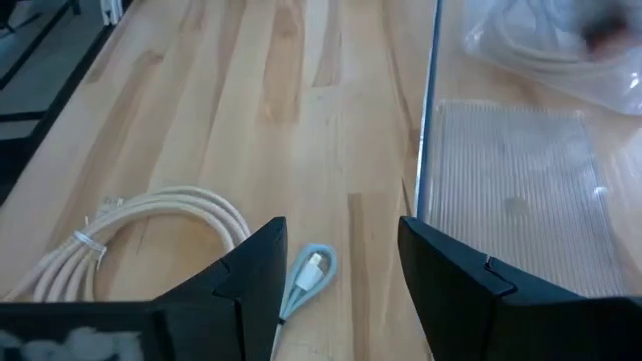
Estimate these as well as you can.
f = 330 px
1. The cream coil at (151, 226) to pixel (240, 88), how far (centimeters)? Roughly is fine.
16
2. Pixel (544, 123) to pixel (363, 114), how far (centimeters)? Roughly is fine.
15
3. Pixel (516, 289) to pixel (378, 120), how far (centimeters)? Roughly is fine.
24
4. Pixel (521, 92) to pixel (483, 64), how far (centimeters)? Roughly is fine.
5
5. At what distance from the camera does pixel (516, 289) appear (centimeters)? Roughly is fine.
6
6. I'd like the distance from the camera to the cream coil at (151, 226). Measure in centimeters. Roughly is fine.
26
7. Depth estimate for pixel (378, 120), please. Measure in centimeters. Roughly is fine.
29
